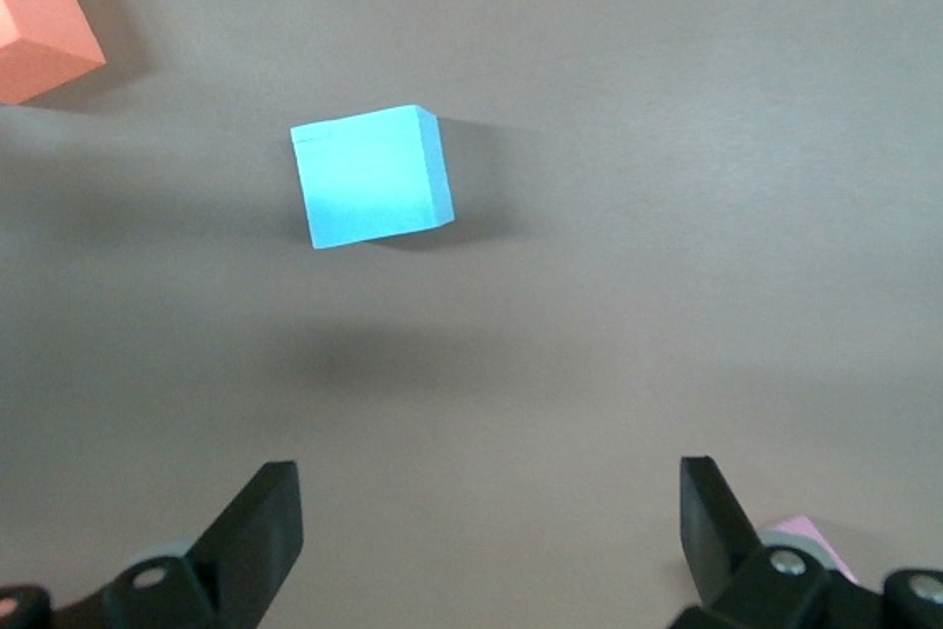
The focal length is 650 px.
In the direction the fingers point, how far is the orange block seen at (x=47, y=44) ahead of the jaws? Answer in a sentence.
Only counting the approach direction, the orange block seen at (x=47, y=44) is forward of the fingertip plane by 171 mm.
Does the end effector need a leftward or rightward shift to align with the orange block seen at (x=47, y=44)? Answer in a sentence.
To reach the orange block seen at (x=47, y=44), the hand has to go left.
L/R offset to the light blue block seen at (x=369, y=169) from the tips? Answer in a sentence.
To line the gripper up with the light blue block seen at (x=369, y=169), it needs to move 64 mm left.
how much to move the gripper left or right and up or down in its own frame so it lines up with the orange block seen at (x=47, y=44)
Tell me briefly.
It's 228 mm left and 134 mm up.
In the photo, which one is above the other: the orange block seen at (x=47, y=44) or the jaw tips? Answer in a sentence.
In the photo, the orange block seen at (x=47, y=44) is above the jaw tips.
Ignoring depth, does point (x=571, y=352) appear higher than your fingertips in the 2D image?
Yes.
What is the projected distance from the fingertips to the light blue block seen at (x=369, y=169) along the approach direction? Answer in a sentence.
Projected onto the approach axis, the distance from the fingertips to the light blue block seen at (x=369, y=169) comes to 145 mm.
